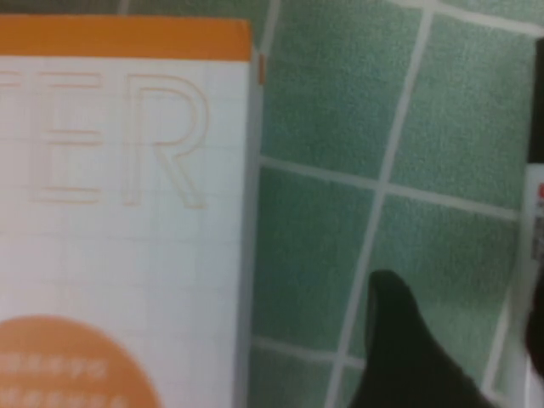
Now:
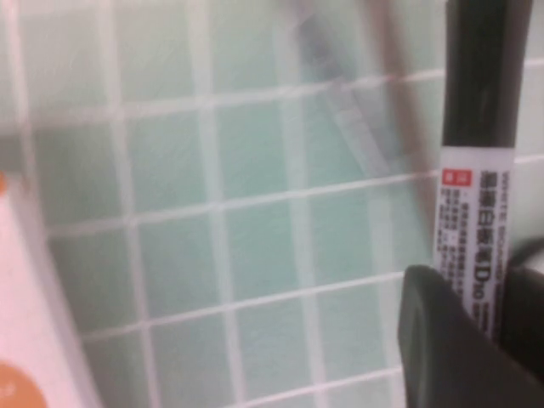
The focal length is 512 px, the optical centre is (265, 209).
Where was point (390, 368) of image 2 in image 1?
out of view
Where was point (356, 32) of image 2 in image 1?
out of view
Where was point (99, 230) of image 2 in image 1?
[325, 188]
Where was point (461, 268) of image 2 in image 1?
moved
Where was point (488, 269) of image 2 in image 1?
moved
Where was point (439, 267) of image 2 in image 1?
moved
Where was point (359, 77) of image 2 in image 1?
out of view
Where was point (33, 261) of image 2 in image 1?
[242, 204]
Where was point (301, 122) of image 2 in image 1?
out of view
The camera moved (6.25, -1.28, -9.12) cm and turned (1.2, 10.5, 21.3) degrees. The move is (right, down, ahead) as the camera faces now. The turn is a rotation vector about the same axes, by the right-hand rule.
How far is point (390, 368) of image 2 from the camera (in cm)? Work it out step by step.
In image 1: out of view, so can't triangulate
Estimated depth ≈ 25.8 cm
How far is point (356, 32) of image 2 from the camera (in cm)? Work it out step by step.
In image 1: out of view, so can't triangulate
Estimated depth ≈ 24.1 cm
